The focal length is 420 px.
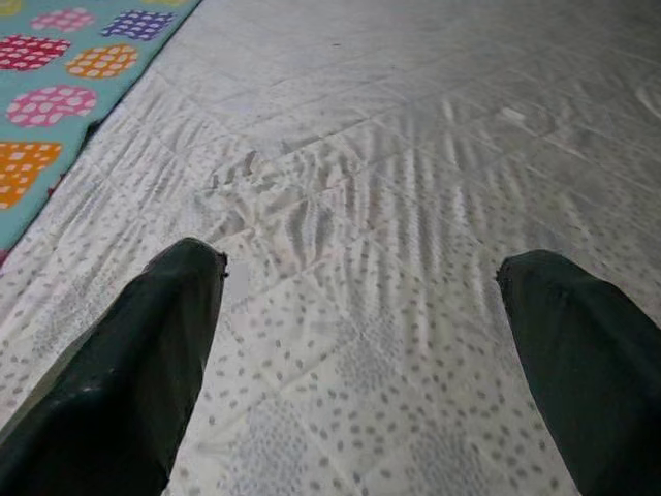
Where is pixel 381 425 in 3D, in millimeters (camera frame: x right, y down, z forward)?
(41, 153, 360)

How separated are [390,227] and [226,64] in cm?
50.6

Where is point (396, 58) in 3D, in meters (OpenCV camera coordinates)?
(0.127, -0.375, 0.850)

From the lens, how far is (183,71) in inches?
30.45

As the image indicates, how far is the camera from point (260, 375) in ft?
1.264

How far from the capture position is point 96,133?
24.83 inches

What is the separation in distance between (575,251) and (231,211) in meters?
0.422

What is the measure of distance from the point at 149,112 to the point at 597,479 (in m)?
0.738

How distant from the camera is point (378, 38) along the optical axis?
910 mm

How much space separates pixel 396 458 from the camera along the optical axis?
1.124ft

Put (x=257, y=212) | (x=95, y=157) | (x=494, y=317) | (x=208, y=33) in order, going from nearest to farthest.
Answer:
1. (x=494, y=317)
2. (x=257, y=212)
3. (x=95, y=157)
4. (x=208, y=33)

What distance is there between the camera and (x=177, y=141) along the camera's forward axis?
24.63 inches

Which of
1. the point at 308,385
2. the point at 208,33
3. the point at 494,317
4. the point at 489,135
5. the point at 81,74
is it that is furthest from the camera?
the point at 208,33

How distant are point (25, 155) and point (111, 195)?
159mm

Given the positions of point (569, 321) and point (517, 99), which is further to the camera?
point (517, 99)

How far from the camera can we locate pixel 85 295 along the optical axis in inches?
17.22

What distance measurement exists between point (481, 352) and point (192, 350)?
1.246 ft

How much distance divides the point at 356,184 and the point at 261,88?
30.0 centimetres

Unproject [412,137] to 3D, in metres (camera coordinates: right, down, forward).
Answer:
(0.124, -0.166, 0.658)

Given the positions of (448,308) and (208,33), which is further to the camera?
(208,33)

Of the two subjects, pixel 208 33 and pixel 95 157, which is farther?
pixel 208 33

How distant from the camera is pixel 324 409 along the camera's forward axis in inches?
14.44

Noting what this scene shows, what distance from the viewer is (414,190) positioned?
0.571 metres
